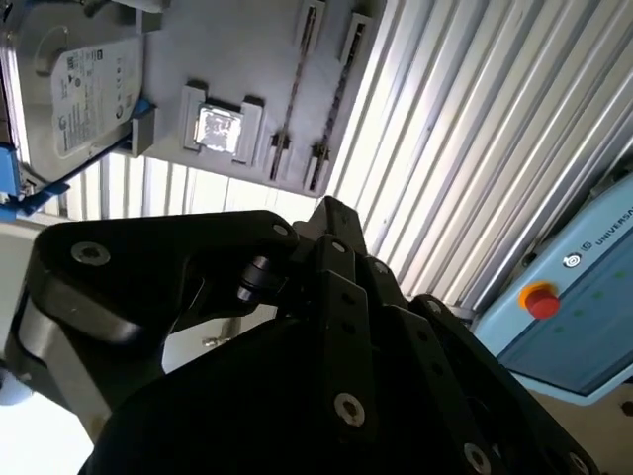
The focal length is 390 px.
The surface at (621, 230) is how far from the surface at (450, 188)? The surface at (450, 188) and the surface at (621, 230) are 158 millimeters apart.
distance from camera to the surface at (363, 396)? The surface at (363, 396) has a depth from the camera of 67 millimeters.
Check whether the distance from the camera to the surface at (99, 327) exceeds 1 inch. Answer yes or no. yes
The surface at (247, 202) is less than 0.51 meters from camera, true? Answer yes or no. yes
